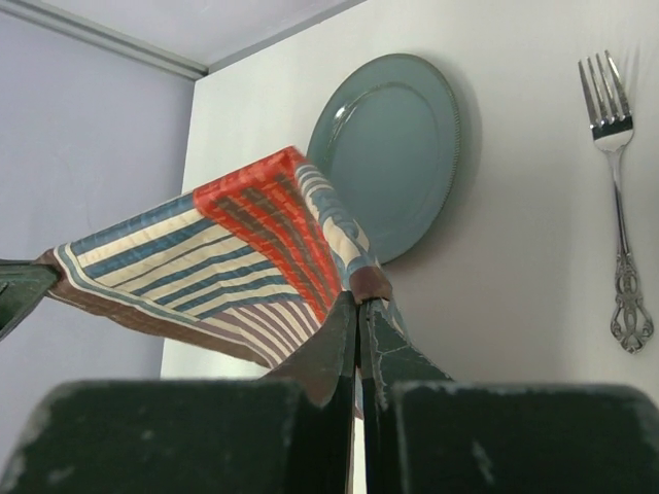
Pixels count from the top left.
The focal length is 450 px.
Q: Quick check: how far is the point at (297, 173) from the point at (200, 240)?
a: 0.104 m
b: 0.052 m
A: a
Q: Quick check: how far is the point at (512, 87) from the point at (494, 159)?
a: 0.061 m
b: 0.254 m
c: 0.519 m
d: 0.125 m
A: a
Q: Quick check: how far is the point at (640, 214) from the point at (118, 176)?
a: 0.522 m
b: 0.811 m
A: b
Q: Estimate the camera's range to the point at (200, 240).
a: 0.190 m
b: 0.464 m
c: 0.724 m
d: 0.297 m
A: d
